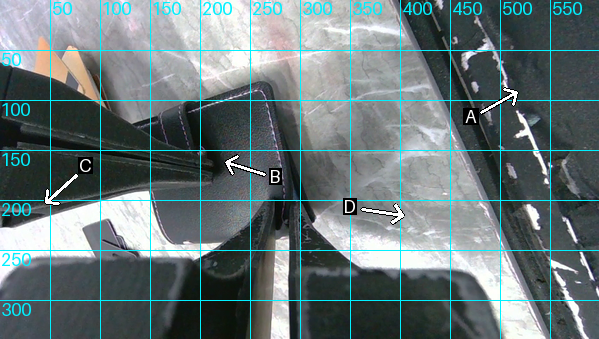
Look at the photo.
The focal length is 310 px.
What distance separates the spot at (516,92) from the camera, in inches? 4.0 inches
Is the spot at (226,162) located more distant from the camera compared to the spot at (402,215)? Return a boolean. true
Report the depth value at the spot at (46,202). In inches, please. 4.2 inches
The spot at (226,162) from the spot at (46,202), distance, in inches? 3.0 inches
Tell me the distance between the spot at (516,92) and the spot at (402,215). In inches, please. 2.4 inches
